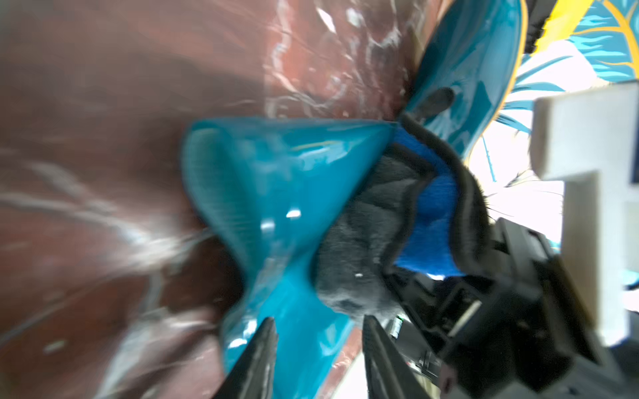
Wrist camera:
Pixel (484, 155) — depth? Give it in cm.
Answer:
Approximately 63.2 cm.
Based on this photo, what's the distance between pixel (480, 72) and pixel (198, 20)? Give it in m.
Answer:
Approximately 0.207 m.
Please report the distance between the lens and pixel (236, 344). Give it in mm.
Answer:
Approximately 91 mm.
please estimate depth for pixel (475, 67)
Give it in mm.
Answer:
Approximately 180 mm.
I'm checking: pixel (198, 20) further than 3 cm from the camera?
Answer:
Yes.
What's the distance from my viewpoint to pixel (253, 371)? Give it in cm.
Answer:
Approximately 6.6 cm.
